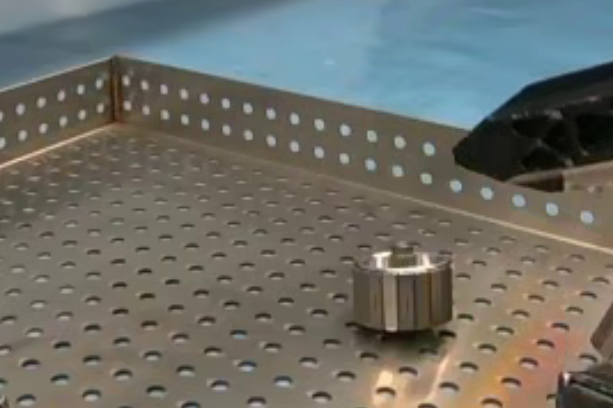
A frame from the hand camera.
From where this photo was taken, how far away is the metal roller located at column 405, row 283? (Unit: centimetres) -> About 30.9 centimetres.
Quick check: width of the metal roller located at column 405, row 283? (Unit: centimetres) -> About 3.3 centimetres.
